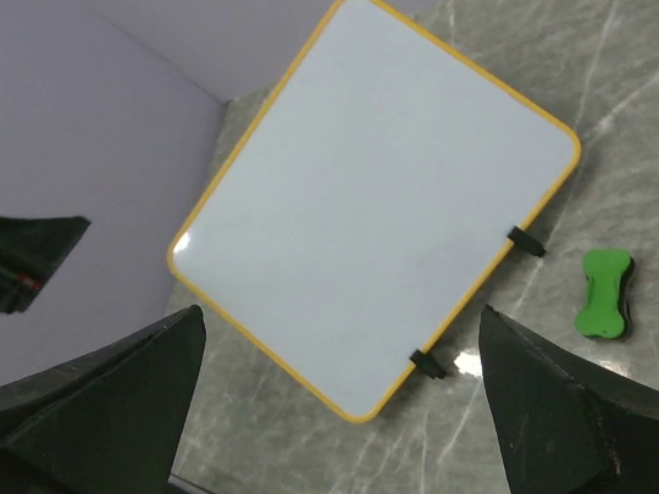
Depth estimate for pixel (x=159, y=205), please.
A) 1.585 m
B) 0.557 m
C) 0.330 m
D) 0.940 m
D
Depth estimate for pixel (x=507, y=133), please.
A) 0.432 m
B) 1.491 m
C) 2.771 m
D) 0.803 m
A
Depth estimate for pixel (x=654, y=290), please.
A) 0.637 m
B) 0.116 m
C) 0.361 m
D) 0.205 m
C
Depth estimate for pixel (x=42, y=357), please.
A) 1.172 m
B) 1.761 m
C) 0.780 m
C
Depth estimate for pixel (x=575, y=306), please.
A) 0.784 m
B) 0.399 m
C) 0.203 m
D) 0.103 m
B
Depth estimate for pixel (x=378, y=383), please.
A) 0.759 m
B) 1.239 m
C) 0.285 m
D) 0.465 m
D
